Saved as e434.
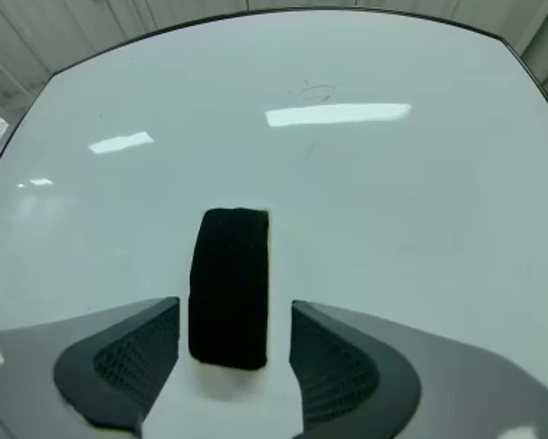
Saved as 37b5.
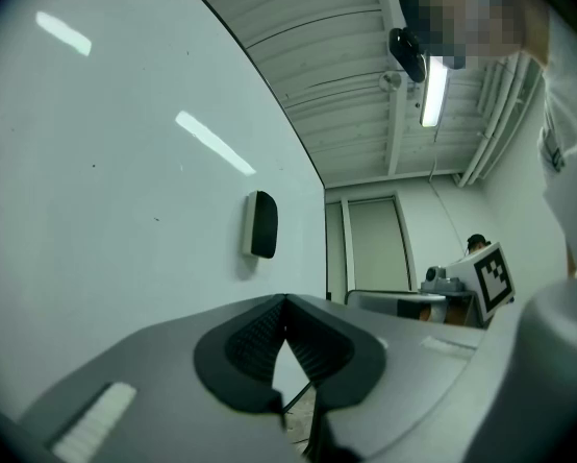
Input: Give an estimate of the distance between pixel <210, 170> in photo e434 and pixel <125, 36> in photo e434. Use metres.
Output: 1.995 m.
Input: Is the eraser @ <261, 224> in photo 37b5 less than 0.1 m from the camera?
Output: No.
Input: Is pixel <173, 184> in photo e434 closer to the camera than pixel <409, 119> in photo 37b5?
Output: Yes.
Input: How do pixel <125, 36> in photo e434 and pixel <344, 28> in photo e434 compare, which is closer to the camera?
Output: Pixel <344, 28> in photo e434.
